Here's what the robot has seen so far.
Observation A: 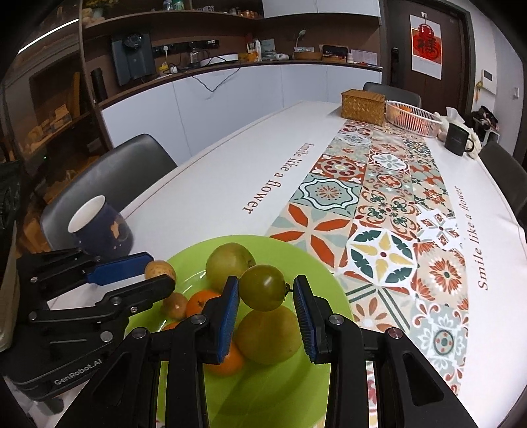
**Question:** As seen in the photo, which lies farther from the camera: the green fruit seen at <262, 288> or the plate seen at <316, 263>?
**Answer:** The plate.

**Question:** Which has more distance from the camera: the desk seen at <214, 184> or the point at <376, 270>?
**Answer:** The desk seen at <214, 184>.

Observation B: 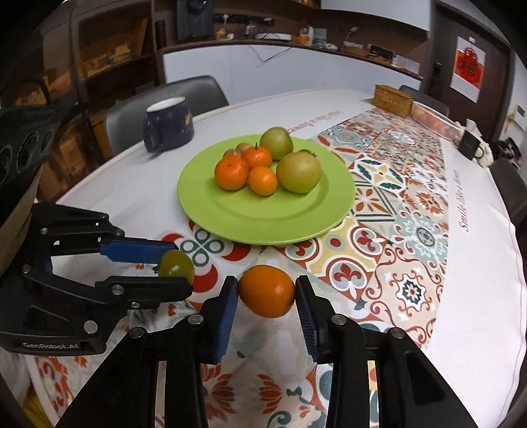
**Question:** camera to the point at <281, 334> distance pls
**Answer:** 0.142 m.

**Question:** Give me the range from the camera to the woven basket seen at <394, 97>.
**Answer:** 0.564 m.

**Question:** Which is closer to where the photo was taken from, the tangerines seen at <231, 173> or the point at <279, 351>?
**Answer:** The point at <279, 351>.

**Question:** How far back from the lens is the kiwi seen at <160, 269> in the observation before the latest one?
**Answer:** 0.145 m.

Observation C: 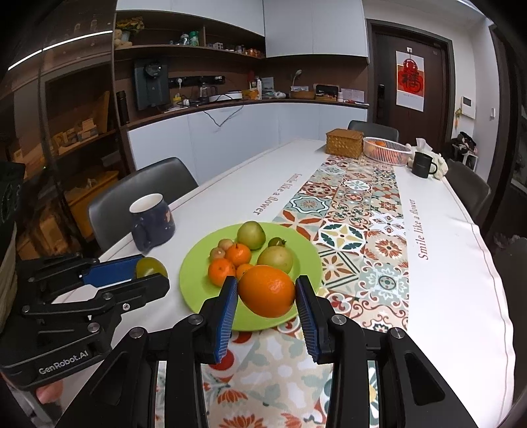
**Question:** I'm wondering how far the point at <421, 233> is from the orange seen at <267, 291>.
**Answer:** 0.444 m.

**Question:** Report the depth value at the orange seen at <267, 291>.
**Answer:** 0.108 m.

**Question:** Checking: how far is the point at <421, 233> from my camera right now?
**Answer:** 0.370 m.

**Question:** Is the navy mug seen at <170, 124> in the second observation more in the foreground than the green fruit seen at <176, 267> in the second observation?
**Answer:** No.

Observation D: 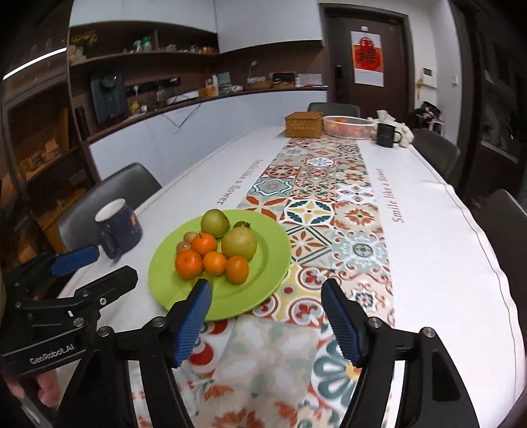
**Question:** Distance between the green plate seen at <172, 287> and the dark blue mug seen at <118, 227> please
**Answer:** 0.177 m.

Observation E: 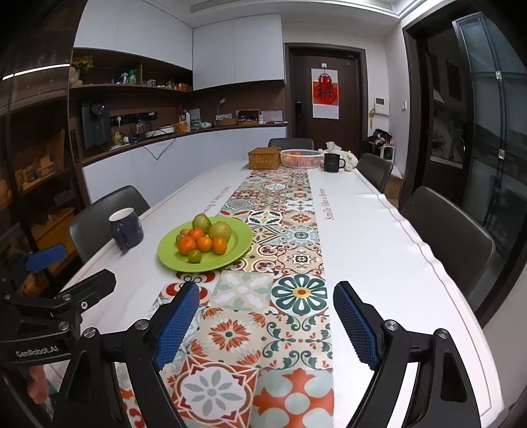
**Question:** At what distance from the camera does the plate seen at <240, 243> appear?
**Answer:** 0.432 m.

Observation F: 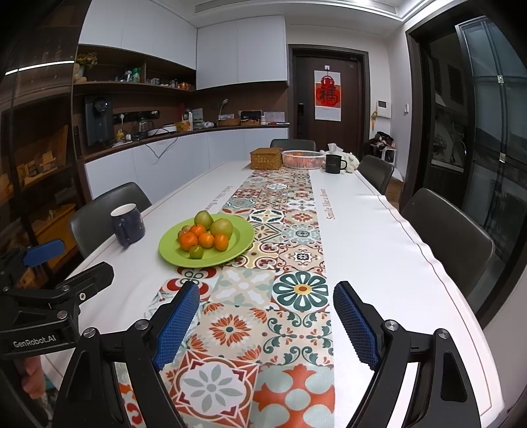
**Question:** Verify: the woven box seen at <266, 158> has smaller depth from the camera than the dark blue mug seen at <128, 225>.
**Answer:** No.

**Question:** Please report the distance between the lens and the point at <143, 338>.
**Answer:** 0.063 m.

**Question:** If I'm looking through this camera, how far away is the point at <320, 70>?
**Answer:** 1.901 m.

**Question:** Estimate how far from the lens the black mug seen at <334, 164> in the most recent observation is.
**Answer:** 0.990 m.

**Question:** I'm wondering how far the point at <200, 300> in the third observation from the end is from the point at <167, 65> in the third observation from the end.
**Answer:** 2.074 m.

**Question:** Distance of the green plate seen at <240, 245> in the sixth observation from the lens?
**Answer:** 0.412 m.

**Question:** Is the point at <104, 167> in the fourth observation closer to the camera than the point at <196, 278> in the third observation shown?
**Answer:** No.

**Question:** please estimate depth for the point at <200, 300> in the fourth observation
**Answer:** 0.099 m.

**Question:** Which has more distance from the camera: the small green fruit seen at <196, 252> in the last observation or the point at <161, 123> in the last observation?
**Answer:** The point at <161, 123> in the last observation.

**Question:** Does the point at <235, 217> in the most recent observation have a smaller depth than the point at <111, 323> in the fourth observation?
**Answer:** No.

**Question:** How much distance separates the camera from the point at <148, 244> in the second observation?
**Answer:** 0.124 m.

